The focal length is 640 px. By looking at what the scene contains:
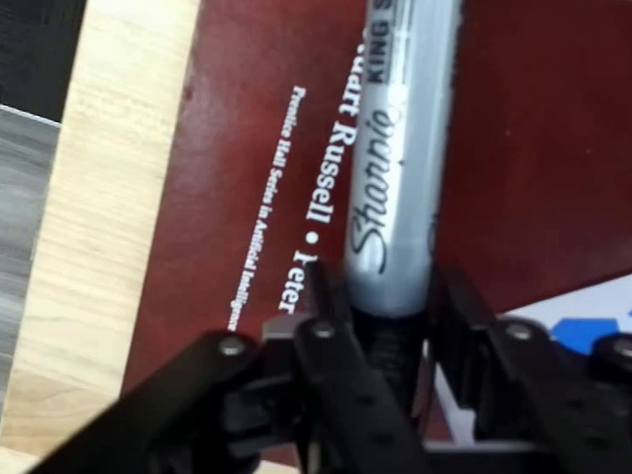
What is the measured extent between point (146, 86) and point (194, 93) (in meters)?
0.044

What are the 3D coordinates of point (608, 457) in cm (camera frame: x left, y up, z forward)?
(-3.9, -2.9, 8.9)

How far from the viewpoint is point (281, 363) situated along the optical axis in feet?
0.408

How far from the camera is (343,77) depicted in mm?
195

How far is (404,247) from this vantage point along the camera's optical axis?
0.148 metres

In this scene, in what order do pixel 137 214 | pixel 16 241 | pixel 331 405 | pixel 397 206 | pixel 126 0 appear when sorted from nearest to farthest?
pixel 331 405 → pixel 397 206 → pixel 126 0 → pixel 137 214 → pixel 16 241

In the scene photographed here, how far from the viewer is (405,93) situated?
0.455 feet

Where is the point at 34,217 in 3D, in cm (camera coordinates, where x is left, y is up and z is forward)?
(51.2, 3.6, 113.0)

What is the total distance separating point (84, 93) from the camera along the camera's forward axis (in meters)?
0.230

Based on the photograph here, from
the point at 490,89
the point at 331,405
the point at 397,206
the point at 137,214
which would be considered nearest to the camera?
the point at 331,405

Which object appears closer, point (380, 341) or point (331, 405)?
point (331, 405)

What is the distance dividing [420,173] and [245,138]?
0.074 meters

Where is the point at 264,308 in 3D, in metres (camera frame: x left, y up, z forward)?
(0.018, -0.025, 0.221)

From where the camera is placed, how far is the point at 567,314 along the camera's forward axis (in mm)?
203

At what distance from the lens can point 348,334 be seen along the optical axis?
128 mm

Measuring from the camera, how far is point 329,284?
0.152m

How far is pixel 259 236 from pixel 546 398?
0.125 meters

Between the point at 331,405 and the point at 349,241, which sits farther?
the point at 349,241

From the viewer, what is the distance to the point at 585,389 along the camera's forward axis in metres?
0.105

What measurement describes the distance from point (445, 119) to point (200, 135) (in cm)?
8.5

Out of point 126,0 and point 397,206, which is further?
point 126,0

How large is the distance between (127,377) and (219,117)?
0.102m
